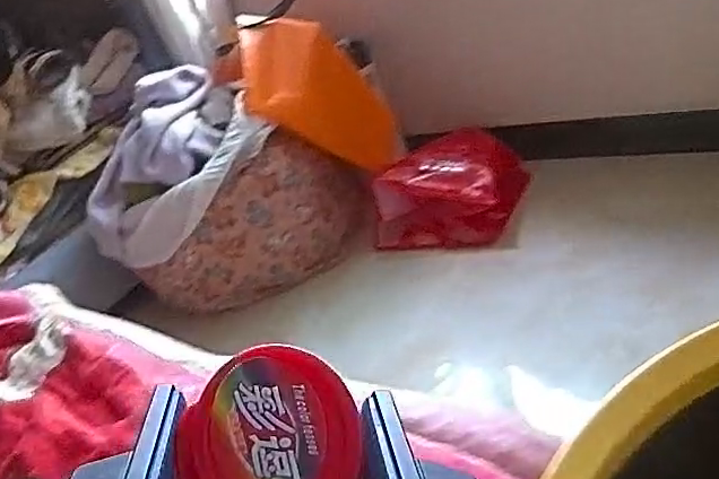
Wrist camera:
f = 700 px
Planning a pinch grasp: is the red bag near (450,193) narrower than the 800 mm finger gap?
yep
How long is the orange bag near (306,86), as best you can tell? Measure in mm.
around 414 mm
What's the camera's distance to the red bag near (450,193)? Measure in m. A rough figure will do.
The red bag near (450,193) sits about 1.44 m away.
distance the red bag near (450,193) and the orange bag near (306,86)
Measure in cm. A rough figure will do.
Looks like 39 cm.
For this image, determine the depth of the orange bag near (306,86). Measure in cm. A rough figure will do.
150 cm.
